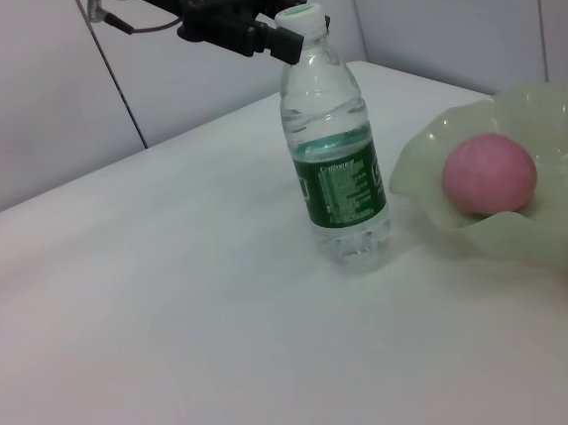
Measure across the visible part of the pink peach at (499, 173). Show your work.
Physical span ≈ 6.6 cm
Edges: (442, 173), (536, 173)
Span in the image = 536 − 442 = 94 px
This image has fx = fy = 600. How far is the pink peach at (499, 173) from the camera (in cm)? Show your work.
Distance from the camera = focal length × physical span ÷ span in the image = 600 × 6.6 ÷ 94 = 42.1 cm
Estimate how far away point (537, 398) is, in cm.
31.6
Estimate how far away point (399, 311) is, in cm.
40.2
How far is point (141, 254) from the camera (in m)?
0.573
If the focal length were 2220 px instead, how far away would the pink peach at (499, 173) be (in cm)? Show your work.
Distance from the camera = focal length × physical span ÷ span in the image = 2220 × 6.6 ÷ 94 = 155.9 cm
